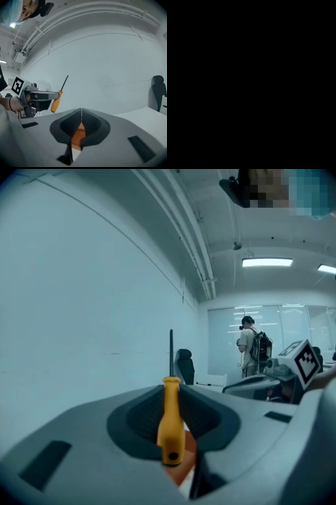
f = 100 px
> Camera distance of the screwdriver @ <171, 422>?
0.08m
> Camera distance of the surface at <208, 296>?
2.66m
> Camera distance of the surface at <180, 344>?
1.64m
> Camera distance of the surface at <168, 403>?
0.10m
> Camera distance of the surface at <217, 323>?
2.65m
> Camera distance of the surface at <239, 321>?
2.38m
> I need to know which is nearer the camera, the surface at <237, 337> or the surface at <198, 405>.
the surface at <198, 405>
